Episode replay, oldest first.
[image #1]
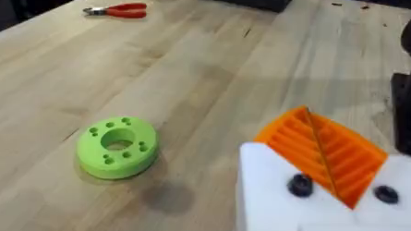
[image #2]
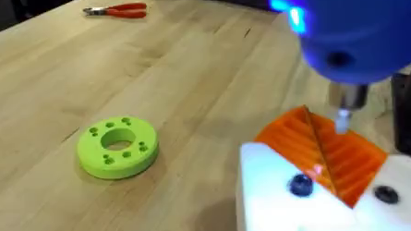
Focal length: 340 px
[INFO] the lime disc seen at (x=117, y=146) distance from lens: 0.403m
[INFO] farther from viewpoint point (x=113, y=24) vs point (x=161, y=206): point (x=113, y=24)
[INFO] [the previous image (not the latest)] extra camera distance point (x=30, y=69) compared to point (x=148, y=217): 0.212m
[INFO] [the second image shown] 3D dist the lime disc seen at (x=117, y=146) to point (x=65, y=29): 0.378m
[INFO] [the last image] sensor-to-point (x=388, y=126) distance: 0.455m
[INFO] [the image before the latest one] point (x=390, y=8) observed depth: 0.830m
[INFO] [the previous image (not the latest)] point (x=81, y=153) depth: 0.373m
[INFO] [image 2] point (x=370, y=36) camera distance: 0.075m
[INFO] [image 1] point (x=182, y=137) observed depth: 0.425m
